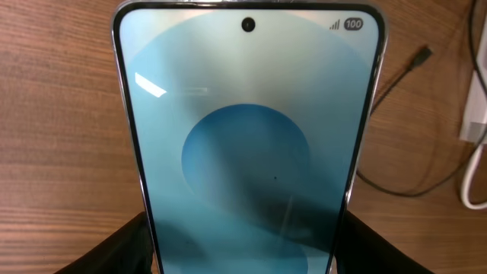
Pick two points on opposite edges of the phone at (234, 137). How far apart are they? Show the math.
True size ≈ 7.2 cm
Opposite edges: (132, 137), (361, 138)
Apparent size = √((361 - 132)² + (138 - 137)²) = 229 px
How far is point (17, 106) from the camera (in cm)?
17.7
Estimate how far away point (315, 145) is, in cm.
7.9
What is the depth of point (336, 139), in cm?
7.8
